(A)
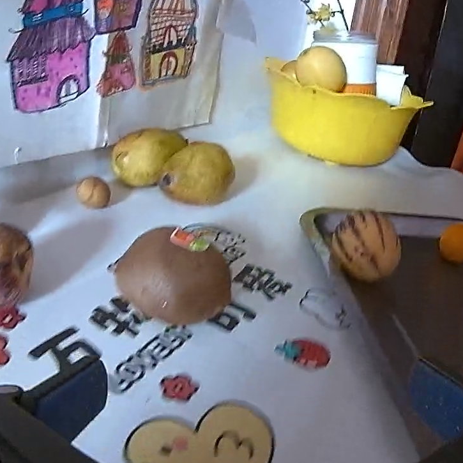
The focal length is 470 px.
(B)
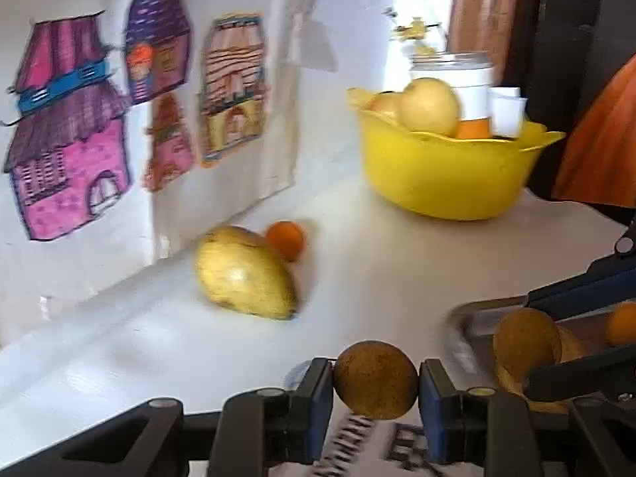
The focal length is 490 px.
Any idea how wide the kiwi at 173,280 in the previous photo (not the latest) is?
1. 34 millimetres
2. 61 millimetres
2
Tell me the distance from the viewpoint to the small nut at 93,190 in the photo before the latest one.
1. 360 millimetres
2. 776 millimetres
1
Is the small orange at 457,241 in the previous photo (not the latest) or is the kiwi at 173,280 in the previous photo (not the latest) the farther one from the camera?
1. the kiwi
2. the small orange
2
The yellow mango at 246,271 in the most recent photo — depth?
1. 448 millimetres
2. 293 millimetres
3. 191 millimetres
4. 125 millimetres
2
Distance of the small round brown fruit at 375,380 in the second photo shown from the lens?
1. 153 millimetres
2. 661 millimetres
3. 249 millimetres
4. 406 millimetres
1
